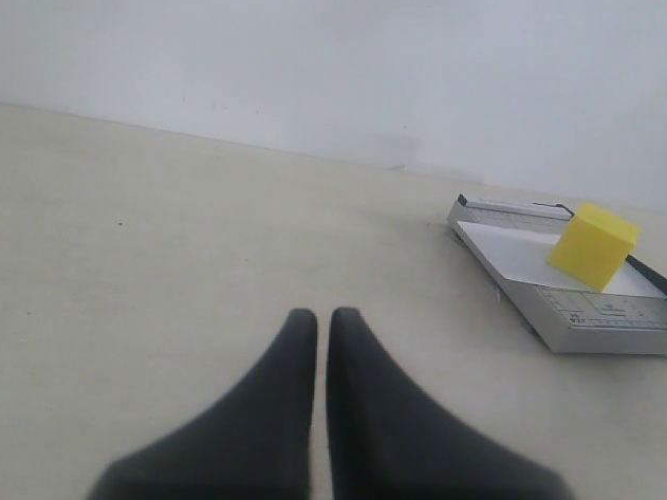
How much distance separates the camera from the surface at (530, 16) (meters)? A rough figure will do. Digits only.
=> 0.66
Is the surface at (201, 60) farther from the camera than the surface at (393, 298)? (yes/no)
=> Yes.
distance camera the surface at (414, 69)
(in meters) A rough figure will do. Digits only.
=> 0.67
